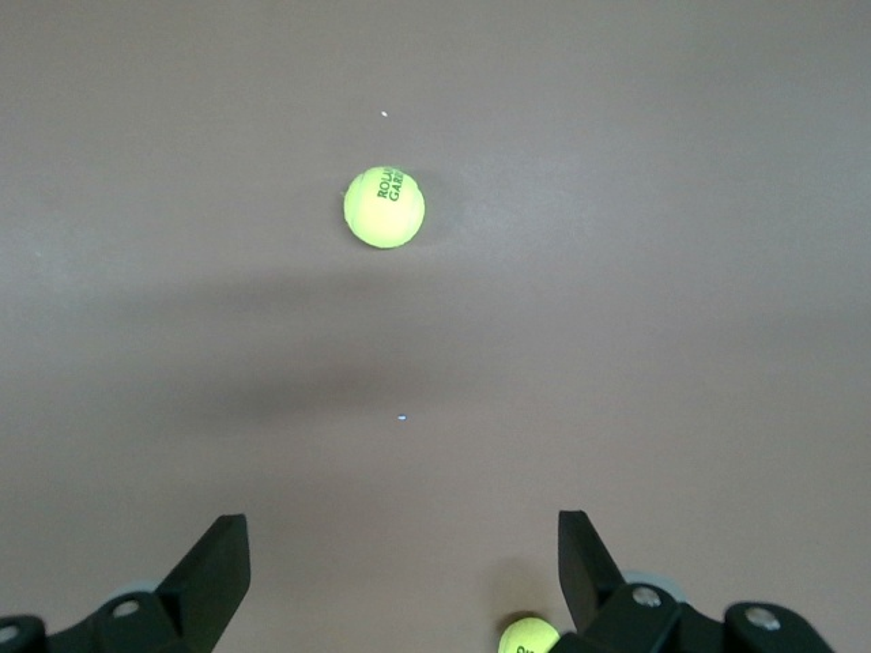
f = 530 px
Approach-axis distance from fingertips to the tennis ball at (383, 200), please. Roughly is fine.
roughly 28 cm
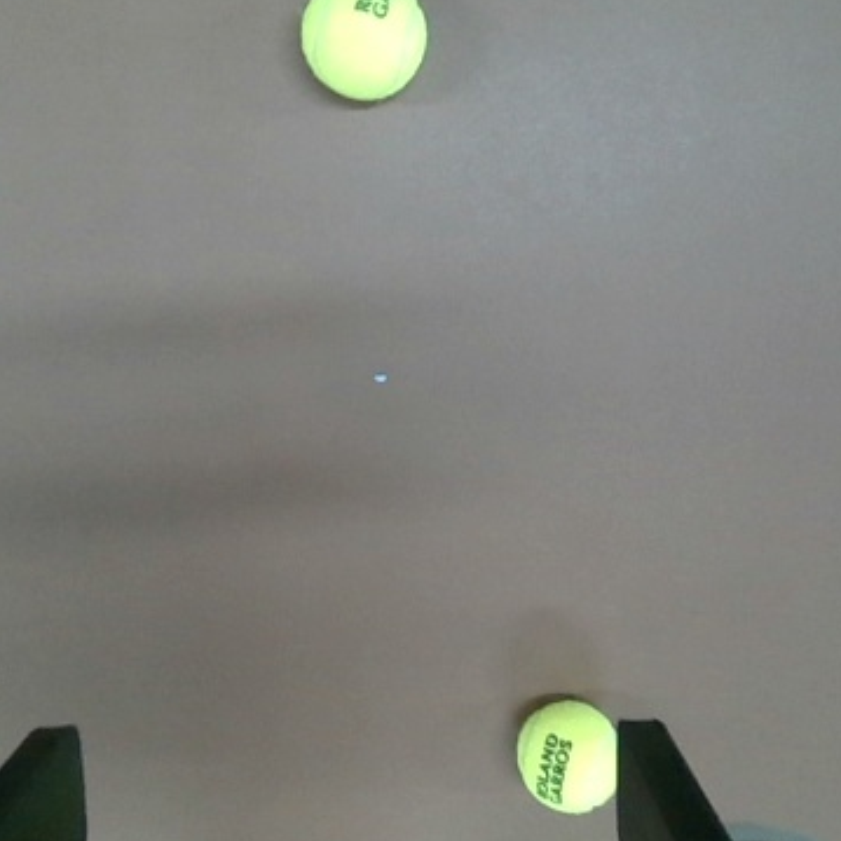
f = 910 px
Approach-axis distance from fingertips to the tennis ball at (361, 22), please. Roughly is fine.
roughly 33 cm
